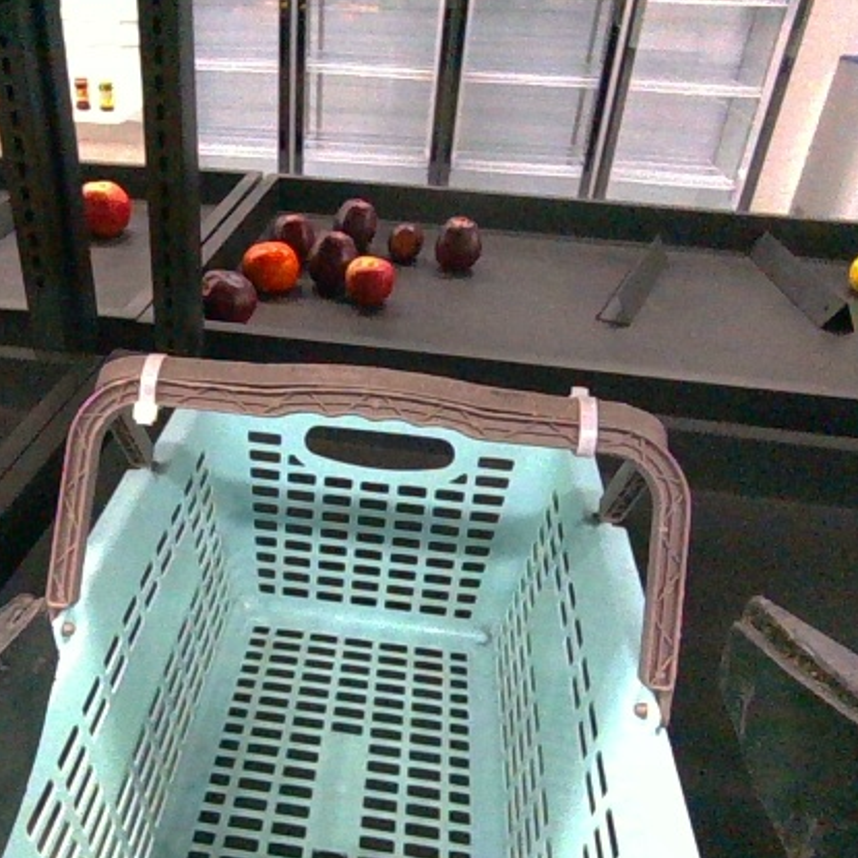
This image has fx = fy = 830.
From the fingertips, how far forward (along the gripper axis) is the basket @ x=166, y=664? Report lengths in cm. 29.1 cm
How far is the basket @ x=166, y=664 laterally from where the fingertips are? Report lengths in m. 0.094 m to the left
